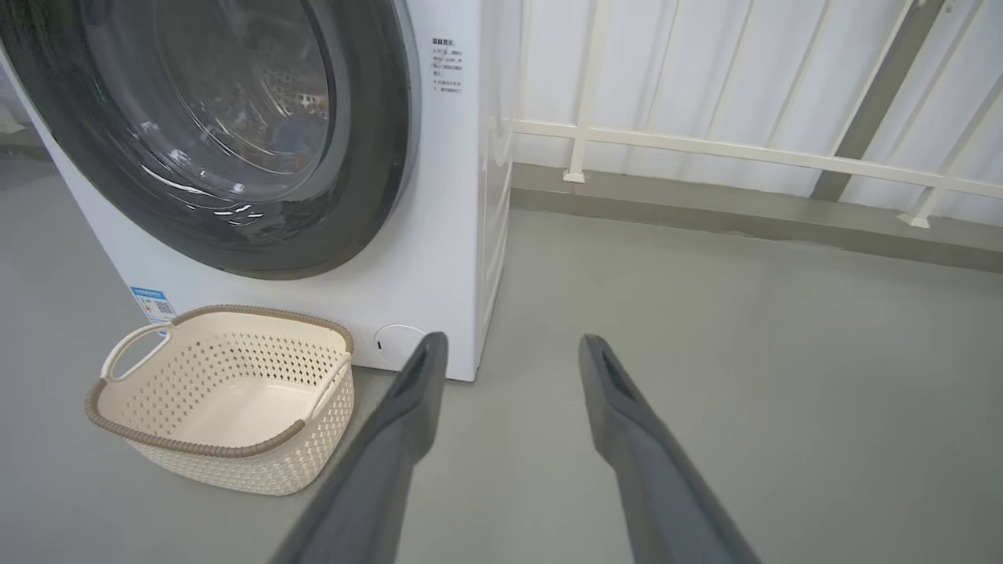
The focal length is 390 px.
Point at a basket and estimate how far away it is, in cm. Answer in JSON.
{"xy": [231, 406], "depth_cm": 57.6}
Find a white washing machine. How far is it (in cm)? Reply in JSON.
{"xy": [277, 135], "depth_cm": 43.1}
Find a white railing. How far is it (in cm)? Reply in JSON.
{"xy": [639, 135], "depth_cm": 111.0}
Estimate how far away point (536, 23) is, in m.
1.02
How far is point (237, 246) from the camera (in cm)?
46.2
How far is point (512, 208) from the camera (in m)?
1.22
